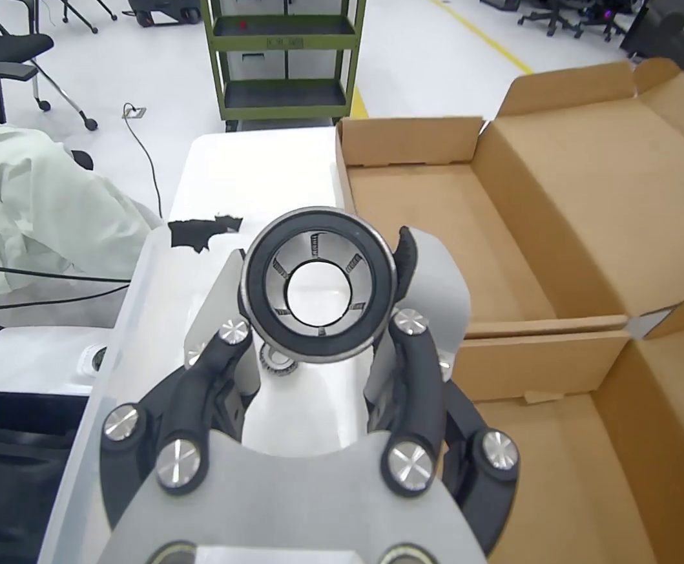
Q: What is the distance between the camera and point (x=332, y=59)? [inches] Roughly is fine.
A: 56 inches
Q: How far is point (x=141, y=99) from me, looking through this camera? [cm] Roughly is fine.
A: 154 centimeters
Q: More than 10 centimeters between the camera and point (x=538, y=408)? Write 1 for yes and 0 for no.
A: 1
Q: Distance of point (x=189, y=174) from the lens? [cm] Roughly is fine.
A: 43 centimeters
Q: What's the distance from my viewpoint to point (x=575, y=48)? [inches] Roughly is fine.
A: 93 inches
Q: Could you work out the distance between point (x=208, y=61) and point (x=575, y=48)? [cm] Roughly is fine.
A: 292 centimeters
